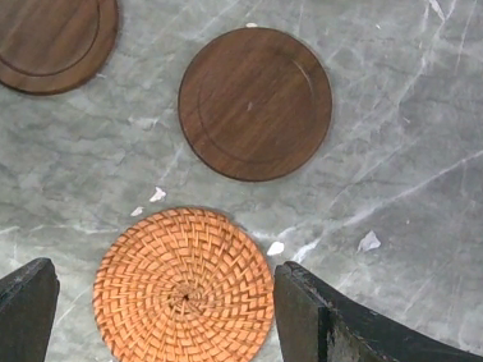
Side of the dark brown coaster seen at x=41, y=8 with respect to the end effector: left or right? left
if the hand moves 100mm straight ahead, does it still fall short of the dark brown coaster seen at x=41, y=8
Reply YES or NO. YES
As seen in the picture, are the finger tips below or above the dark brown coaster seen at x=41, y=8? below
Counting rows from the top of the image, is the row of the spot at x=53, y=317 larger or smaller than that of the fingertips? larger
